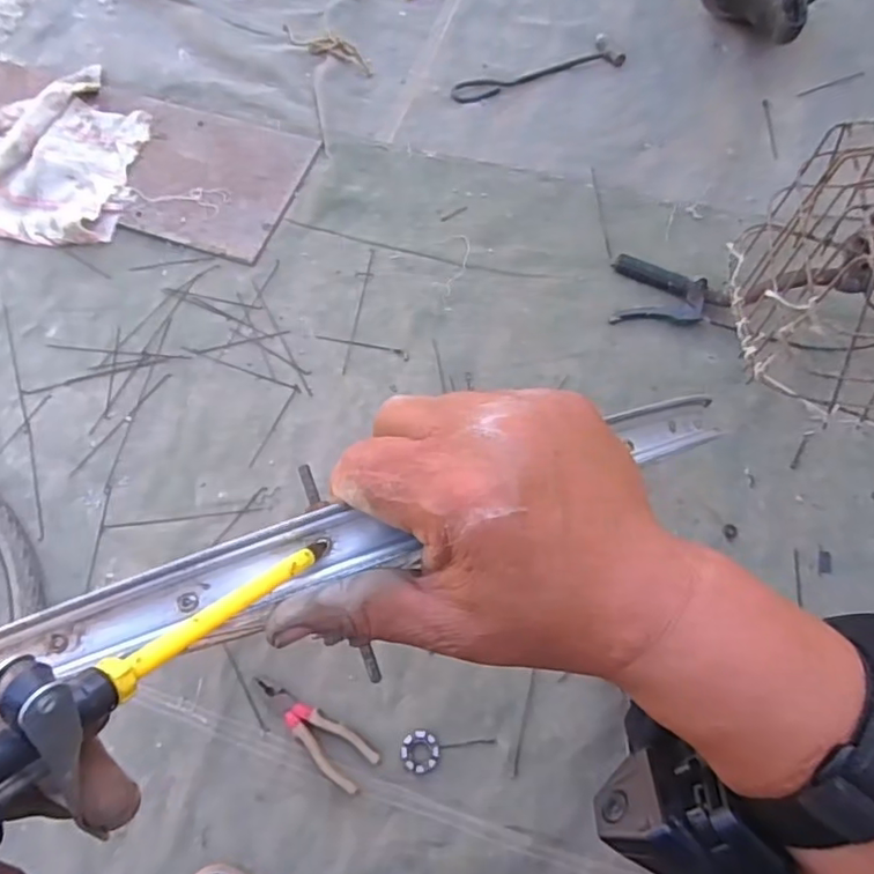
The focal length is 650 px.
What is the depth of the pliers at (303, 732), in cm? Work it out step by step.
Edge pixels: (255, 678), (355, 793)
Actual span parallel to the image plane ≈ 17.4 cm
Span in pixels = sqrt((355 - 255)^2 + (793 - 678)^2) = 152 px
Depth = focal length * actual span / span in pixels = 650 * 17.4 / 152 = 74.4 cm
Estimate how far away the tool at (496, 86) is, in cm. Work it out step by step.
Edge pixels: (451, 94), (623, 53)
Actual span parallel to the image plane ≈ 31.0 cm
Span in pixels = sqrt((623 - 451)^2 + (94 - 53)^2) = 177 px
Depth = focal length * actual span / span in pixels = 650 * 31.0 / 177 = 113.8 cm
